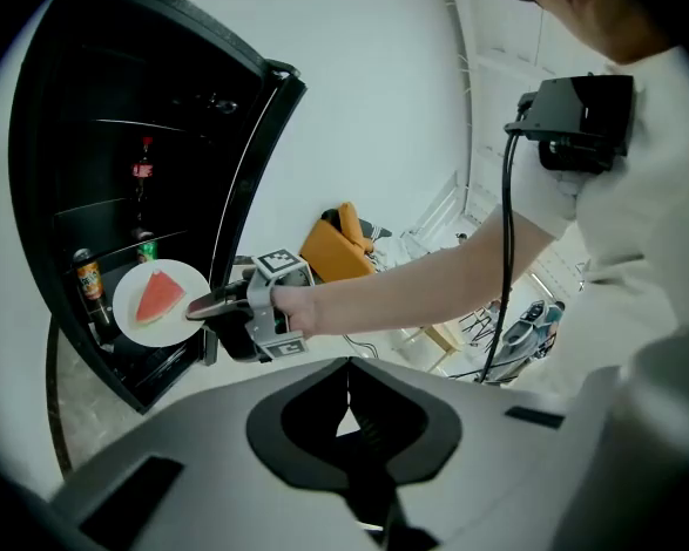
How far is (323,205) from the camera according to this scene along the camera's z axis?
1377 millimetres

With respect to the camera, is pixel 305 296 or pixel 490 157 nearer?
pixel 305 296

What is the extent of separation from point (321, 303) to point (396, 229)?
107.78 inches

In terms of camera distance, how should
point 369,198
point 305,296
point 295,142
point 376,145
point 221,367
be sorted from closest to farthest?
point 305,296 → point 221,367 → point 295,142 → point 376,145 → point 369,198

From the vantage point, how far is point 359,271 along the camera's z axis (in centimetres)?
130.5

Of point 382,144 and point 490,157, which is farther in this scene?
point 490,157

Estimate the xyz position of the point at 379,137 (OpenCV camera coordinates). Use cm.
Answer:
(27.3, -109.6, 117.5)

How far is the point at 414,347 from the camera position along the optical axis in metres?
1.813

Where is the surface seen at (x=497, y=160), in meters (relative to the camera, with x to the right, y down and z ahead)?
(2.423, -1.853, 1.965)

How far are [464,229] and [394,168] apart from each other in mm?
4948

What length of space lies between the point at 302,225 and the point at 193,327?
1.280 meters

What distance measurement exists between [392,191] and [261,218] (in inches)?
57.24

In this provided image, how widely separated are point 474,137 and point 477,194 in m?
2.123

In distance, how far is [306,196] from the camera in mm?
1207

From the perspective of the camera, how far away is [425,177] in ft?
6.749

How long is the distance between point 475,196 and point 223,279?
5.313 metres

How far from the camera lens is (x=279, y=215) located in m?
1.177

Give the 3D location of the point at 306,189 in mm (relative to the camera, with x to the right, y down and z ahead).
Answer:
(-268, -609, 1164)

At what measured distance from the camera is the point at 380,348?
4.850 ft

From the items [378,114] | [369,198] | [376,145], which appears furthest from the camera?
[369,198]

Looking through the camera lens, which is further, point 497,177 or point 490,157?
point 497,177

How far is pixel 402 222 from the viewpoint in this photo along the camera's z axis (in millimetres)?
2633

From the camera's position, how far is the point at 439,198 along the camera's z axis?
9.925 feet
